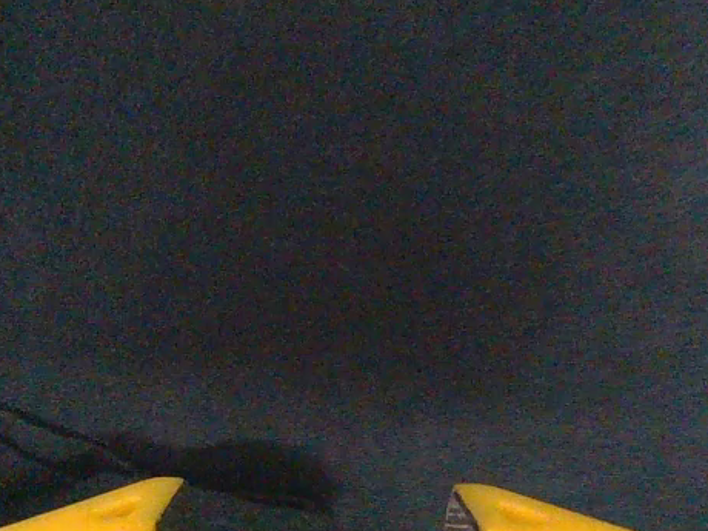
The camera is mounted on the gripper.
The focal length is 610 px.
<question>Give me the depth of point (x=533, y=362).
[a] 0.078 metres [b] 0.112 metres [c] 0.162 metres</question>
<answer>b</answer>
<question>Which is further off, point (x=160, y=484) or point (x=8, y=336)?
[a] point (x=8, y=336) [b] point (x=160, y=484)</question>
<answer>a</answer>
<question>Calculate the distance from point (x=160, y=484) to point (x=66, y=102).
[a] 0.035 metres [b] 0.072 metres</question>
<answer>b</answer>
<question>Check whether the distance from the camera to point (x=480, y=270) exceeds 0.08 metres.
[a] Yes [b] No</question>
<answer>a</answer>
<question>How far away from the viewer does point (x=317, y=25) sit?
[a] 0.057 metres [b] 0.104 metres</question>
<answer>b</answer>
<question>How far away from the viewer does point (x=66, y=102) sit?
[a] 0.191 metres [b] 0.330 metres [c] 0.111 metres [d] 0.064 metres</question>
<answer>c</answer>
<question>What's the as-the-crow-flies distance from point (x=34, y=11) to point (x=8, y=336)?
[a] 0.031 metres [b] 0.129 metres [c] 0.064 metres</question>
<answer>c</answer>
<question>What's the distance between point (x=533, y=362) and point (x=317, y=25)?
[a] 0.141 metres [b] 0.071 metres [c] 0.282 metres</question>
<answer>b</answer>
